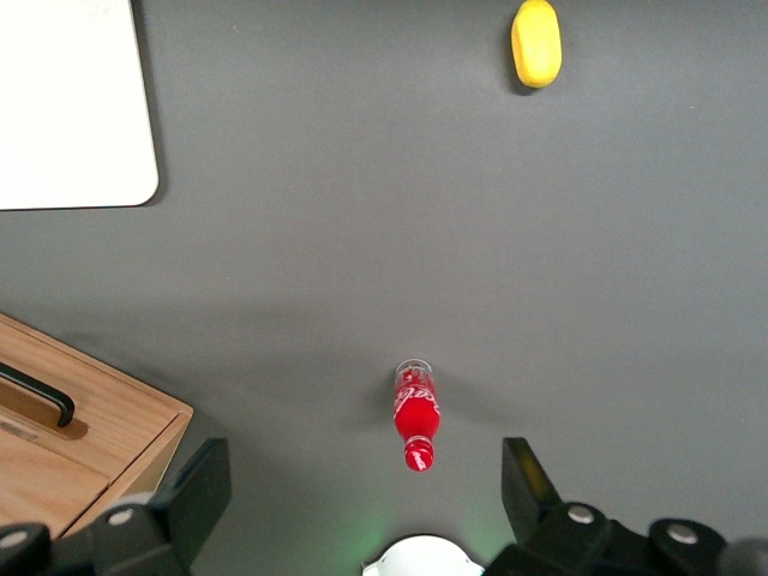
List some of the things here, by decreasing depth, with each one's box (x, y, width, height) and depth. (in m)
- white board: [0, 0, 158, 210], 0.540 m
- wooden drawer box: [0, 314, 192, 222], 0.540 m
- red soda bottle: [394, 359, 46, 113], 0.501 m
- yellow plastic mango: [511, 0, 51, 88], 0.485 m

